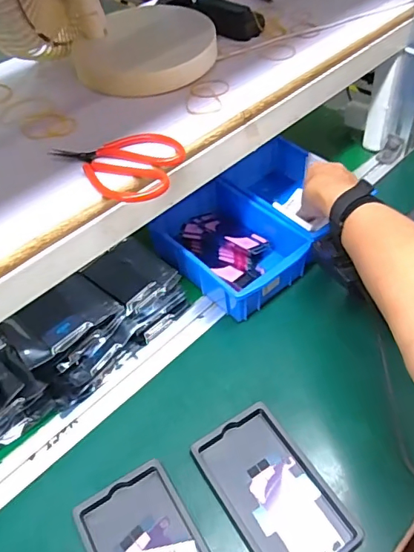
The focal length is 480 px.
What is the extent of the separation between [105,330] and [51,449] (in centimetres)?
13.7

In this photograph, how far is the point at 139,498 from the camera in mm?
466

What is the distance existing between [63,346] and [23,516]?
16.9cm

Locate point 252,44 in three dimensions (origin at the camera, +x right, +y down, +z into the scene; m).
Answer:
(0.056, -0.282, 0.578)

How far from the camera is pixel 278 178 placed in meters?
0.76

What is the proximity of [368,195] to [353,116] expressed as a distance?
39.8 centimetres

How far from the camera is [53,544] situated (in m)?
0.45

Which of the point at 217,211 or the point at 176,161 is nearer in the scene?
the point at 176,161

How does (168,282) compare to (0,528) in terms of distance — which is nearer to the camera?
(0,528)

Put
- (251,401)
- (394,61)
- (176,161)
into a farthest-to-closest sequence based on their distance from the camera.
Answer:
1. (394,61)
2. (251,401)
3. (176,161)

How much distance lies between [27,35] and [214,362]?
411 mm

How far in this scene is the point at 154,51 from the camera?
0.55 metres

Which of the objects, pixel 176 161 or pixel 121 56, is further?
pixel 121 56

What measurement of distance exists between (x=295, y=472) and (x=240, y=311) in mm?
193

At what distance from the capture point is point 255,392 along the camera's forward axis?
1.727 feet

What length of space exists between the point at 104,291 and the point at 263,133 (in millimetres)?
259

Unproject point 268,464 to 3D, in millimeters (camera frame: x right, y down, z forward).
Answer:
(63, 191, 483)

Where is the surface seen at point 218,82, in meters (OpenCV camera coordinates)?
(0.013, -0.214, 0.527)

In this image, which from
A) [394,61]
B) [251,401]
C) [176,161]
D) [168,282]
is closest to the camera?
[176,161]

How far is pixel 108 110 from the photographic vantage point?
1.674 ft

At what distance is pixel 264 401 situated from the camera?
516 millimetres

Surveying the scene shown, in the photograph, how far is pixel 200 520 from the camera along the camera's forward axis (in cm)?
45.4

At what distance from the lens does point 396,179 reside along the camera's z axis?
2.773 ft
